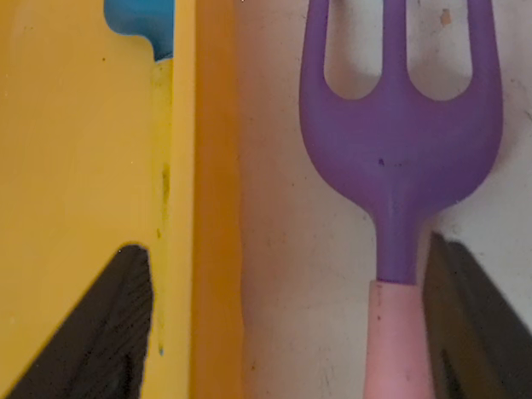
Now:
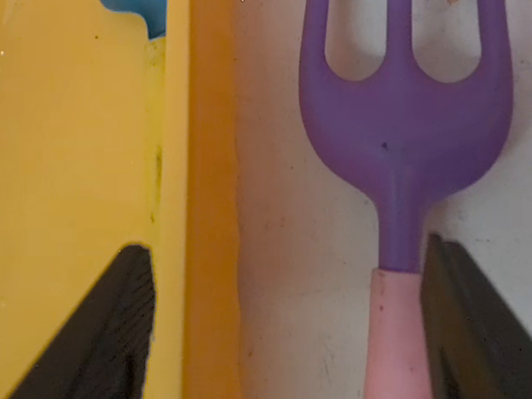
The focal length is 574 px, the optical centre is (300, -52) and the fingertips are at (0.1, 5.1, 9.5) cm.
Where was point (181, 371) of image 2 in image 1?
[188, 381]
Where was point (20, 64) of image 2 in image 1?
[29, 86]
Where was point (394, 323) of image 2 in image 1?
[392, 333]
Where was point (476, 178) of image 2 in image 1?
[469, 192]
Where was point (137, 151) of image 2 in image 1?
[144, 169]
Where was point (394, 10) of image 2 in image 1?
[390, 32]
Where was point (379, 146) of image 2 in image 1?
[376, 162]
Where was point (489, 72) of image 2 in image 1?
[480, 90]
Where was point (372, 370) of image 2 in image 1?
[371, 380]
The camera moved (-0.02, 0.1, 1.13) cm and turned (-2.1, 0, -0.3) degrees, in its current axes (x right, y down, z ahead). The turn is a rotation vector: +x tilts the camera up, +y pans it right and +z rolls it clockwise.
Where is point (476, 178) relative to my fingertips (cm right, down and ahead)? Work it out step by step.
Same point in image 1: (469, 192)
Lens distortion: small, but non-square pixels can throw off triangulation
Estimated depth ≈ 18.0 cm
Right of the camera ≈ 5.5 cm
Down from the camera ≈ 6.7 cm
Offset = (right, down, depth) − fingertips = (5.5, 6.7, 18.0) − (0.1, 5.1, 9.5) = (5.4, 1.6, 8.5) cm
Between the fingers? no
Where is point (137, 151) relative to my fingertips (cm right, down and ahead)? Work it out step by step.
Same point in image 1: (144, 169)
Lens distortion: small
Corrected for the turn = (144, 169) rotated by (2.1, 0, 0.3) degrees = (145, 144)
Shift in x = 145 − 137 = 8 px, too small to triangulate
Estimated depth ≈ 24.0 cm
Right of the camera ≈ -6.8 cm
Down from the camera ≈ 7.9 cm
Offset = (right, down, depth) − fingertips = (-6.8, 7.9, 24.0) − (0.1, 5.1, 9.5) = (-6.9, 2.8, 14.5) cm
Between the fingers? no
